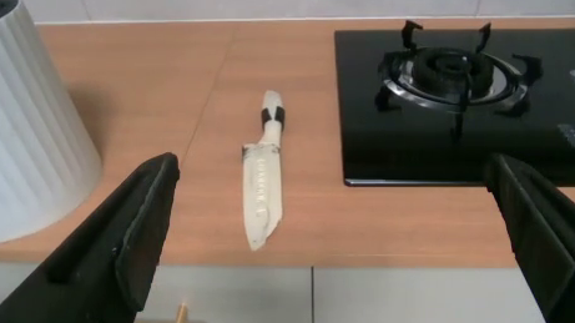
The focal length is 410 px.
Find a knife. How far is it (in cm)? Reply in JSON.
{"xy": [262, 198], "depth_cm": 42.9}
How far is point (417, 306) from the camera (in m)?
0.489
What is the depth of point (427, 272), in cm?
43.0
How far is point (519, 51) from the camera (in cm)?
69.9
